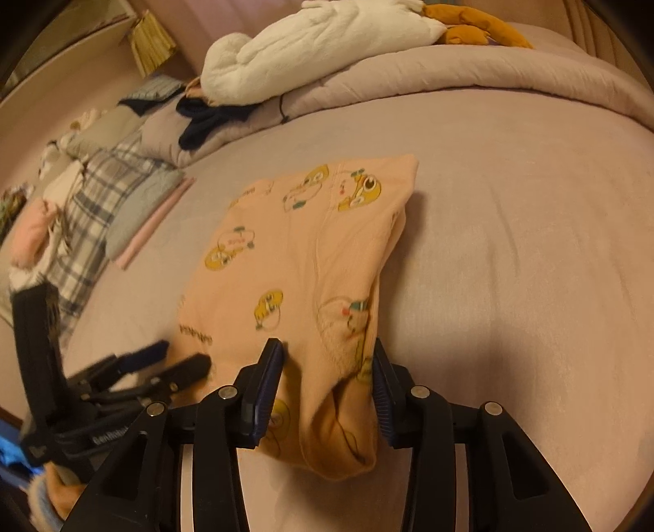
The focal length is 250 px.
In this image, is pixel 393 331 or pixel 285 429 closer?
pixel 285 429

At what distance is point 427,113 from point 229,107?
0.440 metres

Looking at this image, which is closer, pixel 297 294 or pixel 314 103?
pixel 297 294

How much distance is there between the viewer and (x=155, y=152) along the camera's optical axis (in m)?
0.623

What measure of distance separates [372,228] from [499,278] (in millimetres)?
83

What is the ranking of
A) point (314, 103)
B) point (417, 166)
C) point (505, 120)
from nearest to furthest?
point (417, 166), point (505, 120), point (314, 103)

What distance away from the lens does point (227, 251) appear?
0.199m

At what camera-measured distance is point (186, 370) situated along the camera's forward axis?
14.5 centimetres

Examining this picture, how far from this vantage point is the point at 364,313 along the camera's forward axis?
0.338 feet

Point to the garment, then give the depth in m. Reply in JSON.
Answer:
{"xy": [294, 254], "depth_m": 0.156}

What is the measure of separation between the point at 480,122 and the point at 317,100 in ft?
1.060

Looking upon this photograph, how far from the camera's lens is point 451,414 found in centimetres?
6.3

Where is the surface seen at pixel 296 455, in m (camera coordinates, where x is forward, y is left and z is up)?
(0.102, 0.015, -0.086)

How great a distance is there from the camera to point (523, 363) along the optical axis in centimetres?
9.3

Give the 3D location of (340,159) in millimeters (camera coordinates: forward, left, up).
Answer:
(274, -16, 144)

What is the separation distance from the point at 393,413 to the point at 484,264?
11.2cm

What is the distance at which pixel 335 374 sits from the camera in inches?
3.86

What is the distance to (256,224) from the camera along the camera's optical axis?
8.16 inches
